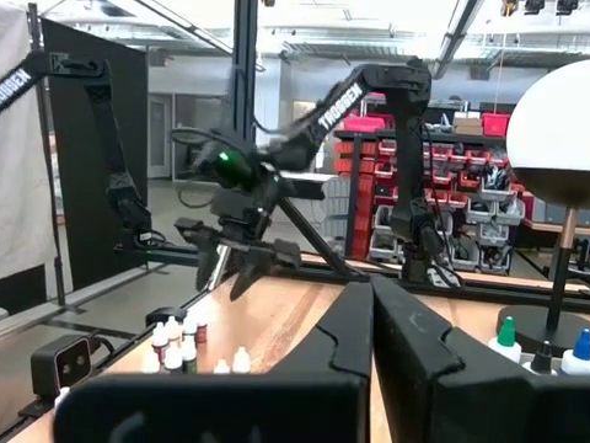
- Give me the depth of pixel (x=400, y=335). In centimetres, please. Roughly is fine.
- approx. 7 centimetres
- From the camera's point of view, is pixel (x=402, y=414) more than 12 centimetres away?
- nope
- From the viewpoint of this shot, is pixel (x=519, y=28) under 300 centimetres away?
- nope
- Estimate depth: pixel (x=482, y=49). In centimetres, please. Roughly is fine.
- approx. 431 centimetres
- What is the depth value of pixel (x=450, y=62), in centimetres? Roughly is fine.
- approx. 447 centimetres
